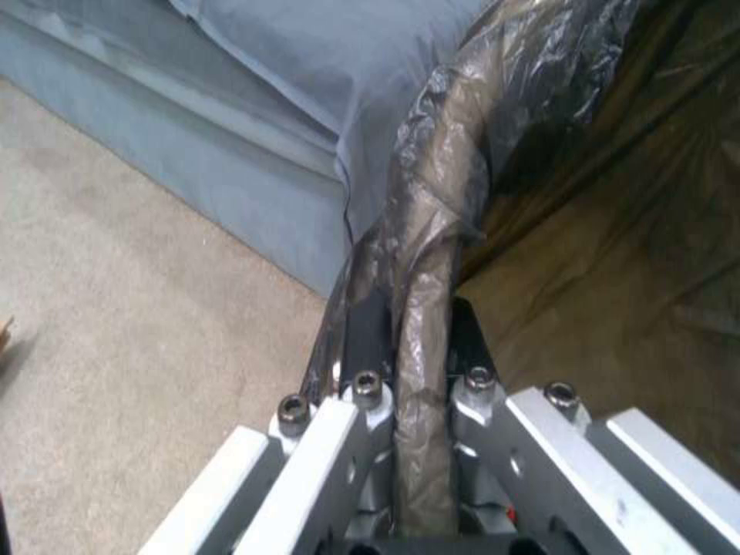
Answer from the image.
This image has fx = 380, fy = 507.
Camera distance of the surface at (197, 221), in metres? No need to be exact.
Seen from the camera, the surface at (197, 221) lies at a depth of 0.70 m.
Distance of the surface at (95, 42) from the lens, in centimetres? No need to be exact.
In this image, the depth of the surface at (95, 42) is roughly 62 cm.
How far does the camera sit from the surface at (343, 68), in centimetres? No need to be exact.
The estimated depth of the surface at (343, 68) from the camera is 36 cm.
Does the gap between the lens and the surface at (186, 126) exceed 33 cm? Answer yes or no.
yes
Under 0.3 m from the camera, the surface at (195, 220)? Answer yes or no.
no
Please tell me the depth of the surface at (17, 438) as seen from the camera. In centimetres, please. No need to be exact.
In camera coordinates, the surface at (17, 438) has a depth of 45 cm.
